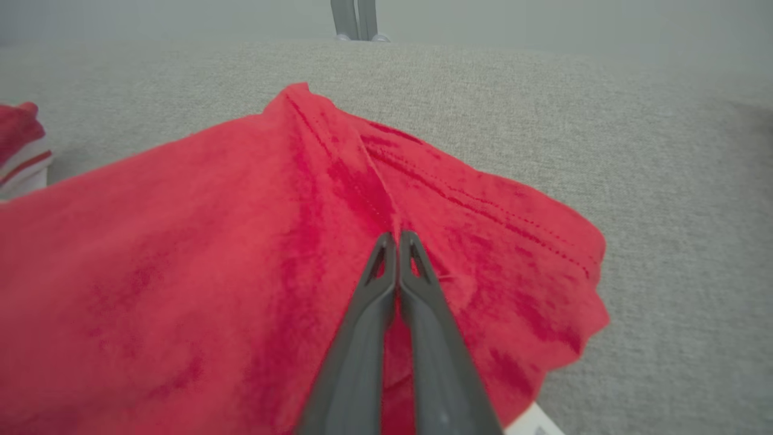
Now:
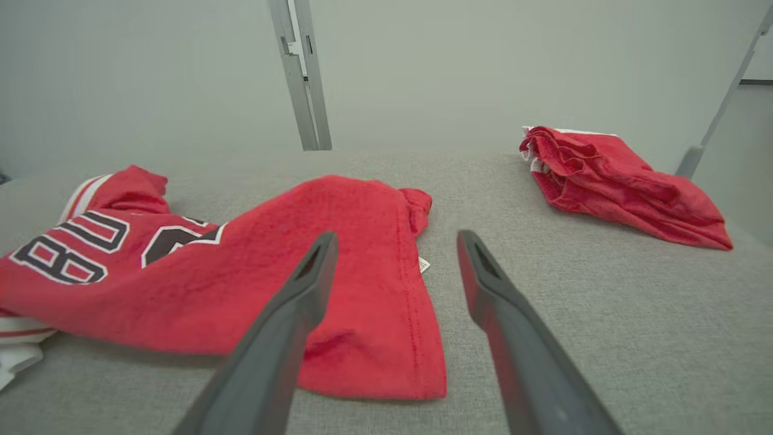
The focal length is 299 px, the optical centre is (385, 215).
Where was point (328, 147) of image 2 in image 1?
[372, 31]
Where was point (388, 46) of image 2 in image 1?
out of view
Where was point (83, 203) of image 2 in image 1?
out of view
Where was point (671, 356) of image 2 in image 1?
out of view
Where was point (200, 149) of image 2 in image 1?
[198, 21]
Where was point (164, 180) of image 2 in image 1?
[16, 114]
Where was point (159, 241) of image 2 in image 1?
out of view
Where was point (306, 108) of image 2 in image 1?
out of view
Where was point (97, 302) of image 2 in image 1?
out of view
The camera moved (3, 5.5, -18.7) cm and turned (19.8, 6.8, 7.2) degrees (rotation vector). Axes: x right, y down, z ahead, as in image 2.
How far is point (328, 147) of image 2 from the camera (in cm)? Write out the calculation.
In image 1: (372, 31)
Lens distortion: small
Without the rotation = (372, 31) rotated by (-19.8, -6.8, -7.2) degrees = (326, 155)
Disparity in y = 155 - 147 = 8 px, too small to triangulate
Depth by eye ≈ 77.0 cm
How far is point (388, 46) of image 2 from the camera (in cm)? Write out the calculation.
In image 1: out of view, so can't triangulate
Depth by eye ≈ 63.1 cm
